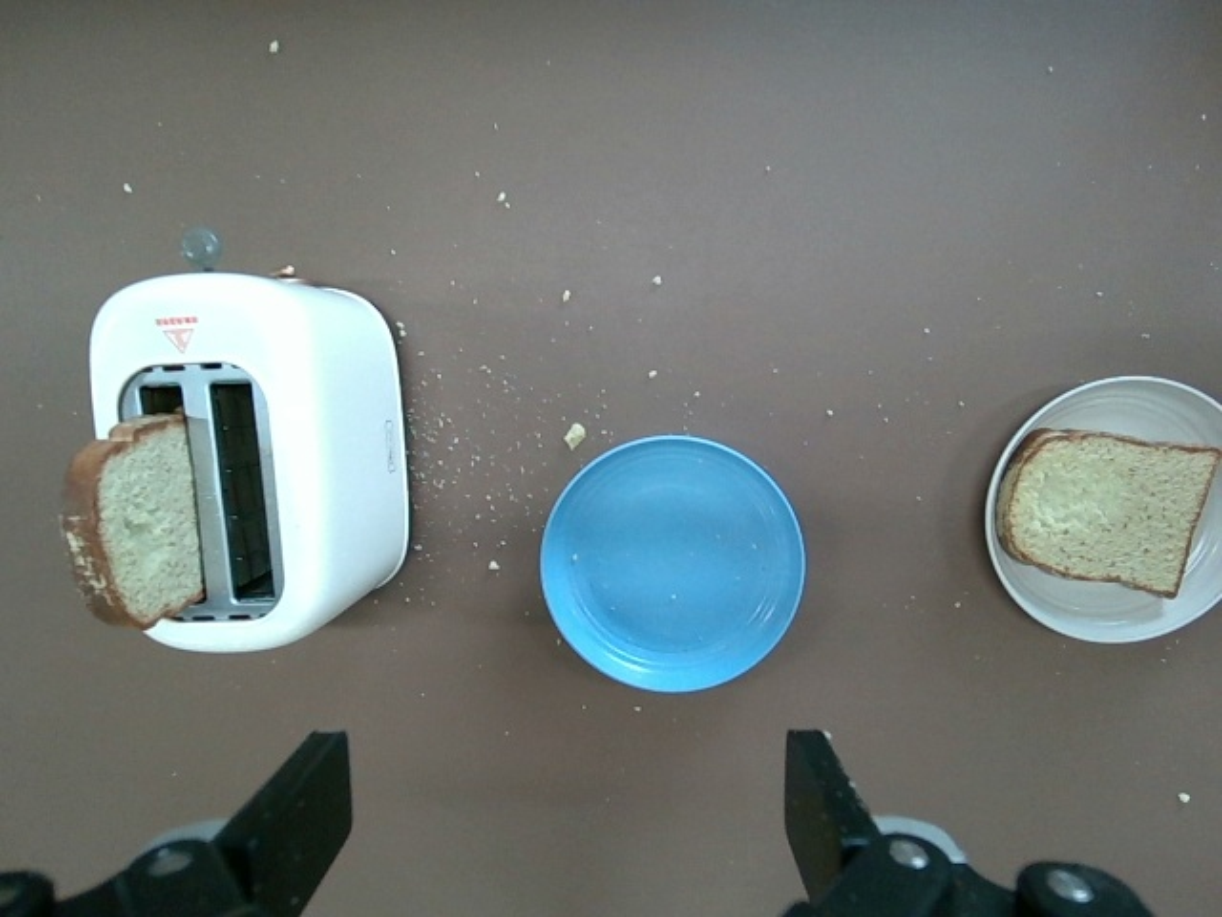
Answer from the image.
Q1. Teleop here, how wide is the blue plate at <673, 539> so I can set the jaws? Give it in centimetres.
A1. It measures about 19.9 centimetres.

